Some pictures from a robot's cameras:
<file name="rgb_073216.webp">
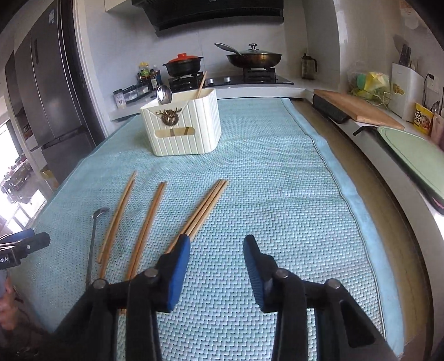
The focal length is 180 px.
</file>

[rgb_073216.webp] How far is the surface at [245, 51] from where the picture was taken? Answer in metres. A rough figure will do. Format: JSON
{"value_m": 0.79}
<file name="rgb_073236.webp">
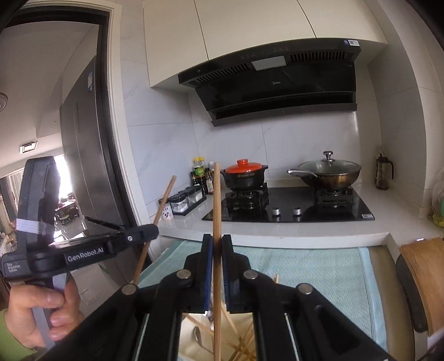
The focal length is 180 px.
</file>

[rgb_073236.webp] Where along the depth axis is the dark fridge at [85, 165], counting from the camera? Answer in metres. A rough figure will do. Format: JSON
{"value_m": 0.93}
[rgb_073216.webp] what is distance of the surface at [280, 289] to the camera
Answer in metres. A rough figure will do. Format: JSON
{"value_m": 0.07}
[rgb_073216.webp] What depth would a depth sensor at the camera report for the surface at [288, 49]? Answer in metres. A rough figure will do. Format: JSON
{"value_m": 0.96}
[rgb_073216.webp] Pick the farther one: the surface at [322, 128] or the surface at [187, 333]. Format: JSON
{"value": "surface at [322, 128]"}
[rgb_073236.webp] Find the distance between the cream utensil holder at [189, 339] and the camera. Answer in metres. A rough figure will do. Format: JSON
{"value_m": 0.22}
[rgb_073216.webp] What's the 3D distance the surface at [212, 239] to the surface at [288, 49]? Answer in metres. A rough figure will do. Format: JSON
{"value_m": 1.36}
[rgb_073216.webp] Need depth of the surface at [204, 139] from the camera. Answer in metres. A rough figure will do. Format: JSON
{"value_m": 0.37}
